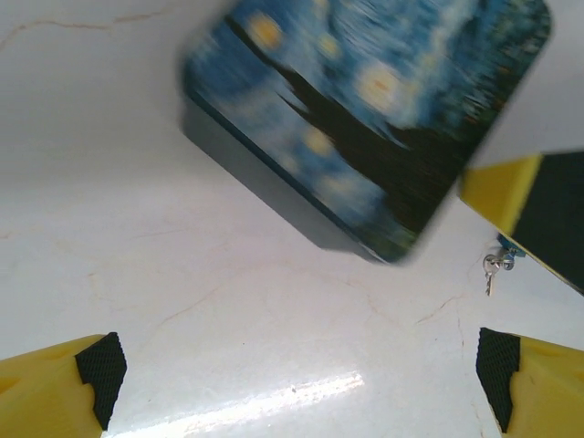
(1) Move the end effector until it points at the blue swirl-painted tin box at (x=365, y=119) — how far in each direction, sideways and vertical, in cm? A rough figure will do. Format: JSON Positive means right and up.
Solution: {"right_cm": 3, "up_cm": 4}
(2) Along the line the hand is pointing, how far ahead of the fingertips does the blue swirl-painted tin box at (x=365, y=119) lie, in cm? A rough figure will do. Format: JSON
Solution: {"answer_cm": 9}
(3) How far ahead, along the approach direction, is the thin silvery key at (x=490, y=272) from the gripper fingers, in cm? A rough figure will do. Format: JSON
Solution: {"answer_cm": 16}
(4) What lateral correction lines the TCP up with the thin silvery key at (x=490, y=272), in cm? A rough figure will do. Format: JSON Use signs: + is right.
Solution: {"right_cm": 15}
